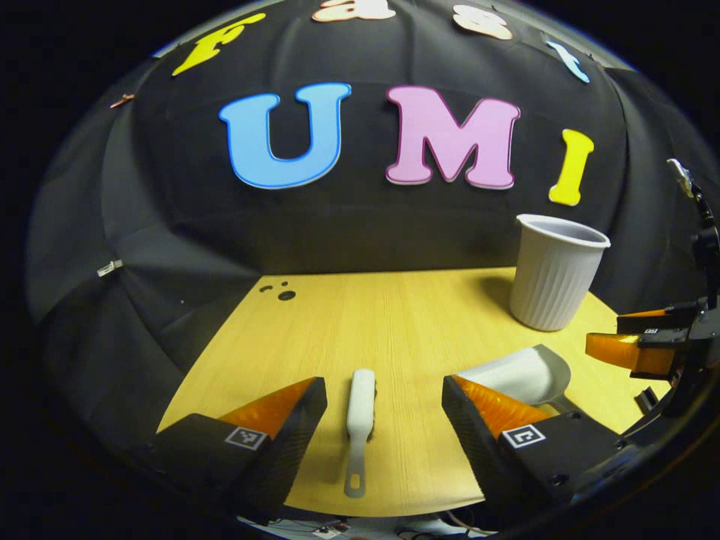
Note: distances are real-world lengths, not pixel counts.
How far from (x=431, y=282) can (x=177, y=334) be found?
2.830 ft

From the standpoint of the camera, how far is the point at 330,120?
464 mm

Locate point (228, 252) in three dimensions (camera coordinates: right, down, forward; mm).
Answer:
(-426, -66, 693)

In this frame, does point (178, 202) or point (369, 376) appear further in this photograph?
point (178, 202)

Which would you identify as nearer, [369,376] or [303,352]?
[369,376]

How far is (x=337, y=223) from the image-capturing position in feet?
2.110

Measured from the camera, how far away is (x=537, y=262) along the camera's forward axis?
0.395 meters

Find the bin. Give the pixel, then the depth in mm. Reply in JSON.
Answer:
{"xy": [554, 277], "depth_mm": 367}

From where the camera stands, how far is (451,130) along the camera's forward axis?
0.468 m

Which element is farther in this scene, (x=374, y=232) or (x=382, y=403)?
(x=374, y=232)

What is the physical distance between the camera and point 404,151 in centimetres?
51.2

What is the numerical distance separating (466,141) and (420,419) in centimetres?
68.8

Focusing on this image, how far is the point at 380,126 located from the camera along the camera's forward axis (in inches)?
18.83

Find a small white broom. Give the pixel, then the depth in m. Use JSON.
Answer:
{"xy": [361, 420], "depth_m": 0.275}

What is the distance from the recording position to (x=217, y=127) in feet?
1.476

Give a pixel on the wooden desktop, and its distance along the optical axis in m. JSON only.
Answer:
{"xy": [394, 315], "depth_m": 0.582}

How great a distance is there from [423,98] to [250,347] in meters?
0.785

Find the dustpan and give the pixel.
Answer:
(524, 373)

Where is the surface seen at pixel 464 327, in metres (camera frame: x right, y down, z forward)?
(0.245, 0.153, 0.511)

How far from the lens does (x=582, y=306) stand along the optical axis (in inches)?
18.00
